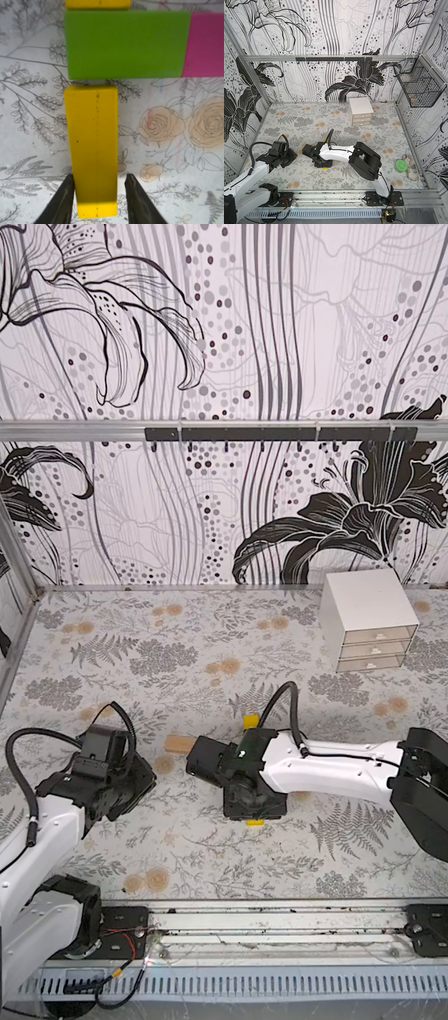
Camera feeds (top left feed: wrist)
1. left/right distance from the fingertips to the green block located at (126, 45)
12 millimetres to the right to line up with the green block located at (126, 45).
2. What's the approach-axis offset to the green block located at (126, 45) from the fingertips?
Still 8 millimetres.
